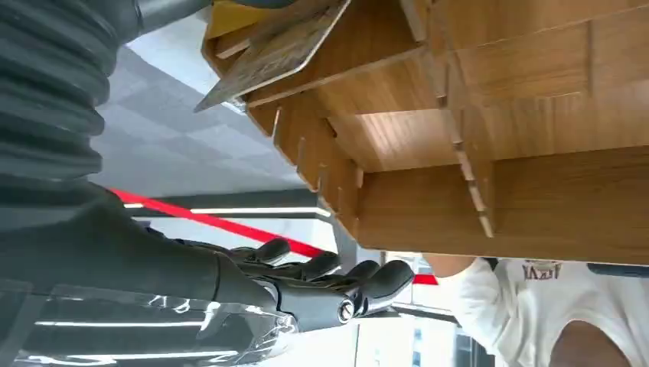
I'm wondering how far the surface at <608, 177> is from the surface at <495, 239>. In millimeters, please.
67
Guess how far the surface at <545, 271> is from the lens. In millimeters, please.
686
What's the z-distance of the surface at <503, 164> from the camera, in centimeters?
21
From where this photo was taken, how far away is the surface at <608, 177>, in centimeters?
18
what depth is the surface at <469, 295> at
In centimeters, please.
74
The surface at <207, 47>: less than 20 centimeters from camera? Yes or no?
Yes
